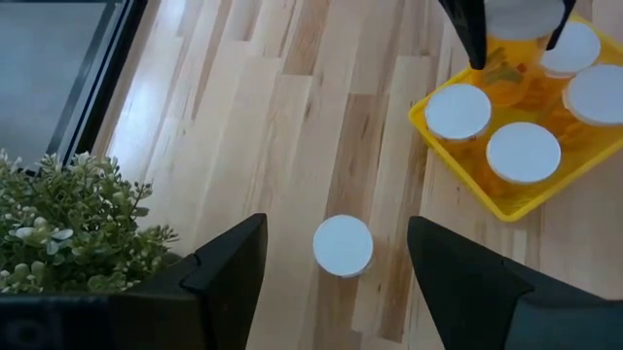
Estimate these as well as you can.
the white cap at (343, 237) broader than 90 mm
no

